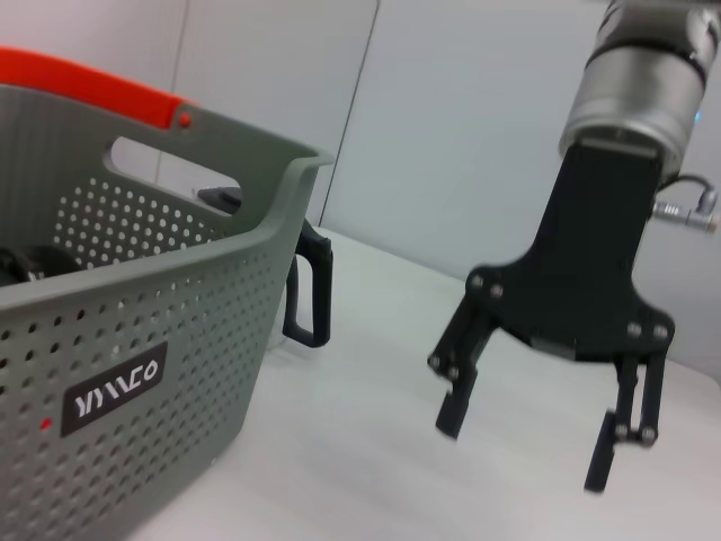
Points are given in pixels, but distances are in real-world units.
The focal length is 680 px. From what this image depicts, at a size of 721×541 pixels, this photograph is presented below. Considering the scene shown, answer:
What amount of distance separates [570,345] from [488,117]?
2.045 feet

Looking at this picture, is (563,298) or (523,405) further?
(523,405)

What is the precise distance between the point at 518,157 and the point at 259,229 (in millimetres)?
619

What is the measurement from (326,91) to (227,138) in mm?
481

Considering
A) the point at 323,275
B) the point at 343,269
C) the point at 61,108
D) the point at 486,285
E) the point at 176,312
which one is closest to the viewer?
the point at 176,312

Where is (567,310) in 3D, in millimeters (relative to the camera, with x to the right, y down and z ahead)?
(100, 17, 323)

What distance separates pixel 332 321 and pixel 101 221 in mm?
259

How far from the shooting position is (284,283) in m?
0.407

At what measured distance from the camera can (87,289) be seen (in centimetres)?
23.0

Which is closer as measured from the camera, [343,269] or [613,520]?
[613,520]

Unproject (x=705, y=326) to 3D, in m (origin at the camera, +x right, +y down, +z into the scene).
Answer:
(0.427, 0.062, 0.841)

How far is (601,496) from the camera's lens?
0.503 meters

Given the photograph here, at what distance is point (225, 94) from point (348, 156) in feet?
0.955

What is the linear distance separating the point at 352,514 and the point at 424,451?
0.340 ft

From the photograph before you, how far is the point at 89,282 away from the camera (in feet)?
0.762

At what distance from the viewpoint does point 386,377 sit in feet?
1.944

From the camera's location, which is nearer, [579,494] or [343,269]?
[579,494]

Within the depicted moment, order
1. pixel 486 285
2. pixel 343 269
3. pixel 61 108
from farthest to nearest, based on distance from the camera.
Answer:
pixel 343 269
pixel 61 108
pixel 486 285

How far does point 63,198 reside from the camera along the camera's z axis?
0.493 metres

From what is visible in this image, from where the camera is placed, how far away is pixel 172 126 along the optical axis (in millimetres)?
460

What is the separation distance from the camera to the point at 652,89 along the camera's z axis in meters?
0.326

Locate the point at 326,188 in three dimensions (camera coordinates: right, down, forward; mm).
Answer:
(-40, -126, 998)

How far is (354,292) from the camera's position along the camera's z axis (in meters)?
0.775
